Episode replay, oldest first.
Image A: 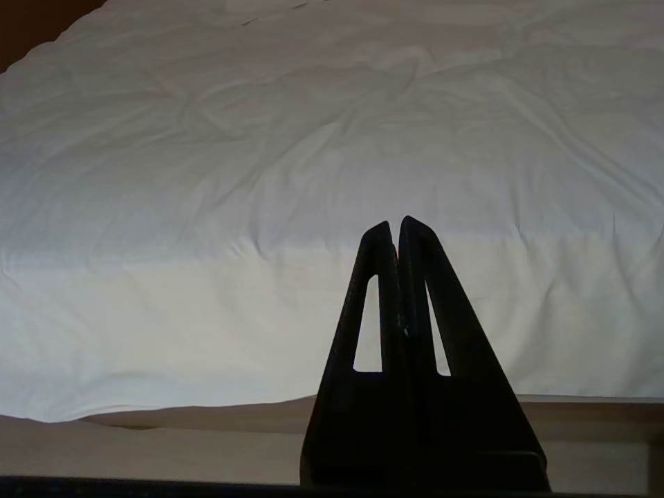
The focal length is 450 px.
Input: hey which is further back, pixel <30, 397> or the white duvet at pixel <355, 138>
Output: pixel <30, 397>
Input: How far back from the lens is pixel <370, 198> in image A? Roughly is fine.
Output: 404 mm
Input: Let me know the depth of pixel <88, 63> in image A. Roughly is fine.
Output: 799 mm
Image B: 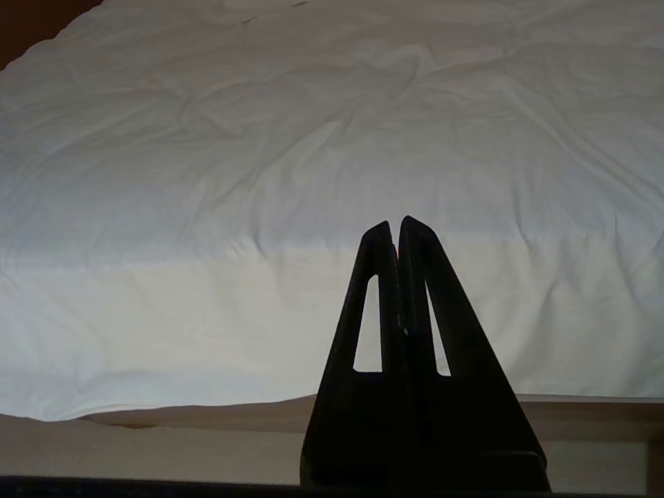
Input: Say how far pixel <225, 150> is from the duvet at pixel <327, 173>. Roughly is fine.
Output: 125 mm
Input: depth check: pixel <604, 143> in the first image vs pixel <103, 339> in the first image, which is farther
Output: pixel <103, 339> in the first image
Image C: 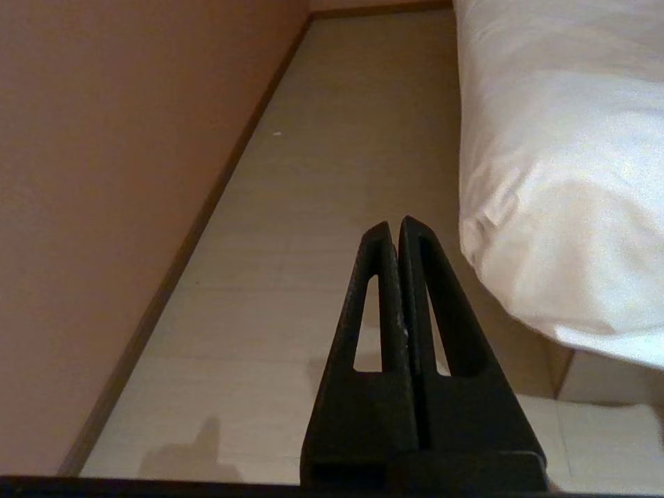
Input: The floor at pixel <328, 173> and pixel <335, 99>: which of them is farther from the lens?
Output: pixel <335, 99>
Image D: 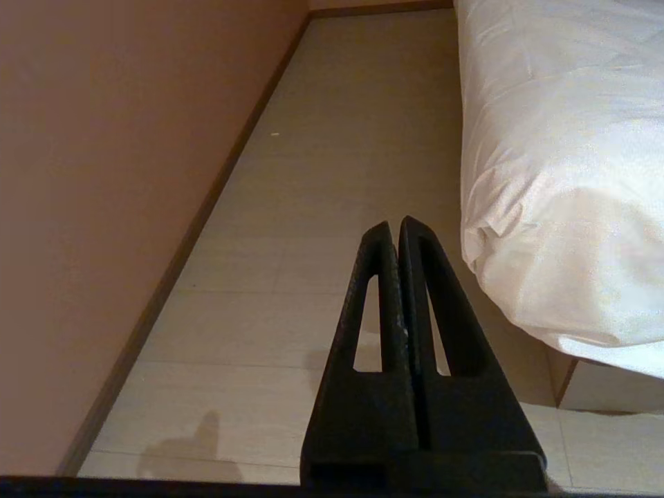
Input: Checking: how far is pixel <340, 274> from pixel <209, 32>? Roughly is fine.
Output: 808 mm
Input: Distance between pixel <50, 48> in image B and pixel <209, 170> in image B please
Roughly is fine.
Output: 672 mm
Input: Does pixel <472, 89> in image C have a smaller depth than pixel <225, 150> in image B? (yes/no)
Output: no
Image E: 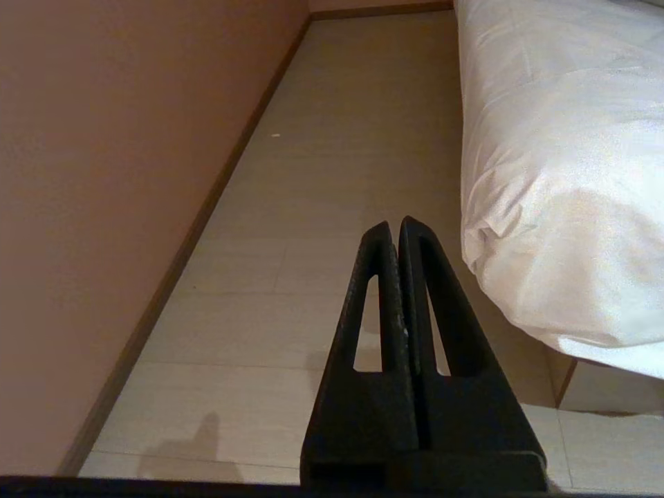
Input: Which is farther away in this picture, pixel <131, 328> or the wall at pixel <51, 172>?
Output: pixel <131, 328>
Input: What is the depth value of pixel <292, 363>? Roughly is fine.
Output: 919 mm
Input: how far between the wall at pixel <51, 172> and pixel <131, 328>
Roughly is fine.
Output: 361 mm
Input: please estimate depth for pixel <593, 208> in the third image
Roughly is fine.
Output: 432 mm
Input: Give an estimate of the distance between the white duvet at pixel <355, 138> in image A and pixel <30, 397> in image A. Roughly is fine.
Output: 548 mm
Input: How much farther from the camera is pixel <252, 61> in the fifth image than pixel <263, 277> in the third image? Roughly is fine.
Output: 482 mm
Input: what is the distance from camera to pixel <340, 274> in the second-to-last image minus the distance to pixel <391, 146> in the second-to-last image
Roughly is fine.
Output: -305 mm
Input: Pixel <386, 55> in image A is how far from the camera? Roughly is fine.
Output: 596 mm
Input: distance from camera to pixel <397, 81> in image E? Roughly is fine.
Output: 1634 mm
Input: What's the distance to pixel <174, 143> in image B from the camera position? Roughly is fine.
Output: 513 mm
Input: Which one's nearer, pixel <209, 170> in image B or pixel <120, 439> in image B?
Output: pixel <209, 170> in image B
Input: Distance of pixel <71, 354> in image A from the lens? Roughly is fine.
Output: 548 mm
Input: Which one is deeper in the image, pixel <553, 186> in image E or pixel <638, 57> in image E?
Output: pixel <638, 57> in image E
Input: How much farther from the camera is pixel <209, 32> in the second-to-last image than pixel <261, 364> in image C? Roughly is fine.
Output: 376 mm
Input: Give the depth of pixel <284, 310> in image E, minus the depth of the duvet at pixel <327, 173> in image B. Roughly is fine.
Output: 589 mm
